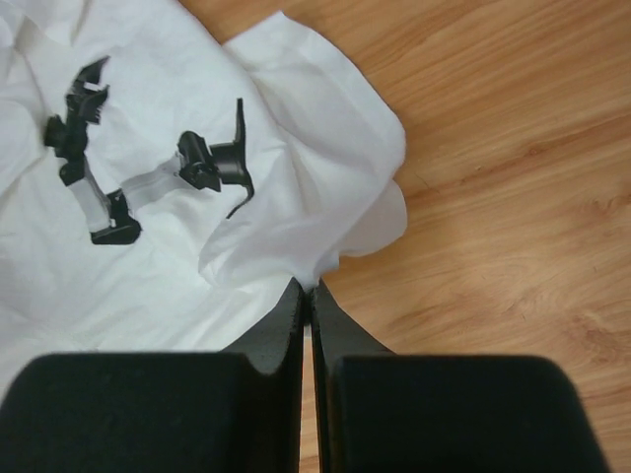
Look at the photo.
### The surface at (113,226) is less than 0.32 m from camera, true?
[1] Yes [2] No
[2] No

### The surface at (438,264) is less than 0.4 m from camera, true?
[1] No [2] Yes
[2] Yes

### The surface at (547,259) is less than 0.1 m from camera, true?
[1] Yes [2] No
[2] No

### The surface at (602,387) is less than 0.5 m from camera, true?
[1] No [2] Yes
[2] Yes

